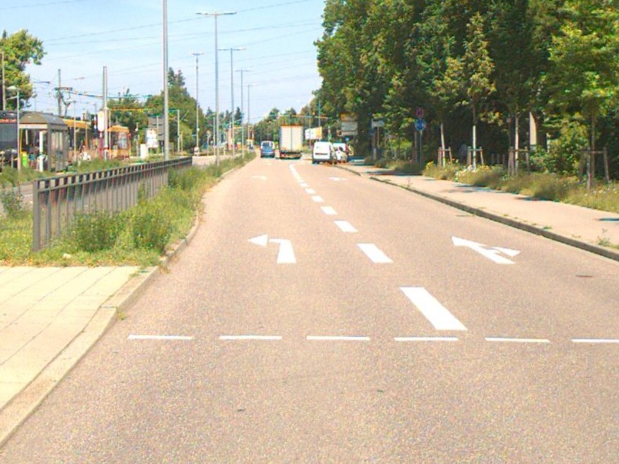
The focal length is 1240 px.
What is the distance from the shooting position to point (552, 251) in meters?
18.2

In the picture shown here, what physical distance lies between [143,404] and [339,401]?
1161mm

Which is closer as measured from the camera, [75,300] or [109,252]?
[75,300]

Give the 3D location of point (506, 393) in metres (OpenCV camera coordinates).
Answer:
(1.20, 0.94, 7.73)

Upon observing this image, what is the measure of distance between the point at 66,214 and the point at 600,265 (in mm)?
6801

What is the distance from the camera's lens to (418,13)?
6346 cm

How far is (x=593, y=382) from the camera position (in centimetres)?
814

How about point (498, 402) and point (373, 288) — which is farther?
point (373, 288)

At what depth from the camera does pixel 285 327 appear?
10426 mm

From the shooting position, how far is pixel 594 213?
25598 mm

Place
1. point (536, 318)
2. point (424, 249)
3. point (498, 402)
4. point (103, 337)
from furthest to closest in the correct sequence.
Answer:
point (424, 249)
point (536, 318)
point (103, 337)
point (498, 402)

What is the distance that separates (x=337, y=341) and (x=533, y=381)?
1.94 metres

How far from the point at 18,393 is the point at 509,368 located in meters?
3.31

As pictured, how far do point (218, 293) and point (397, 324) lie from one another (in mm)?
2748

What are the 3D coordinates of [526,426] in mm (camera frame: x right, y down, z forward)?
(1186, 1012, 6913)

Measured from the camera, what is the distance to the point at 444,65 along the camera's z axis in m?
58.8

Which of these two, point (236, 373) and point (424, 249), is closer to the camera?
point (236, 373)

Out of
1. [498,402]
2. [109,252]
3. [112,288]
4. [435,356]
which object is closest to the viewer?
[498,402]

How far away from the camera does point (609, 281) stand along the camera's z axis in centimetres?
1414

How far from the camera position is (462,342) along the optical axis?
9.77 m

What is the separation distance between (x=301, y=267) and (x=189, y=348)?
6.40 m

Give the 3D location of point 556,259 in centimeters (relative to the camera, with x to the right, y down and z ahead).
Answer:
(336, 35, 1696)

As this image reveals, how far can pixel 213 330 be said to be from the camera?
33.8 ft
